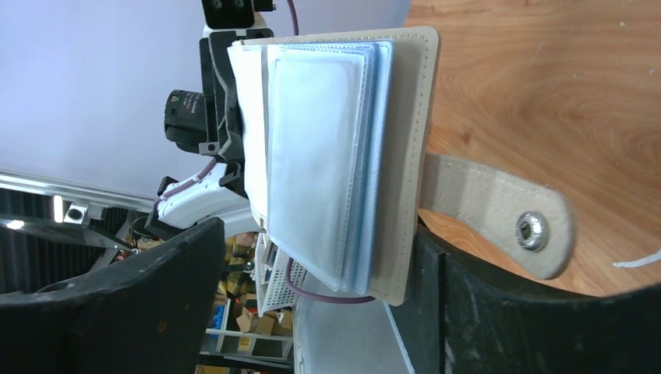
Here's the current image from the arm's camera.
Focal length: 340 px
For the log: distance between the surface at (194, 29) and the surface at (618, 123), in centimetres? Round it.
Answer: 67 cm
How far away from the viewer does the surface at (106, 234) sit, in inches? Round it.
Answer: 30 in
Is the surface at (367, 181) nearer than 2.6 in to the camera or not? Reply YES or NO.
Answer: NO
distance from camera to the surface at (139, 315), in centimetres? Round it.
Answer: 8 cm
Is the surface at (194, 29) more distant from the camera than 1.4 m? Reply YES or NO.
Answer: NO
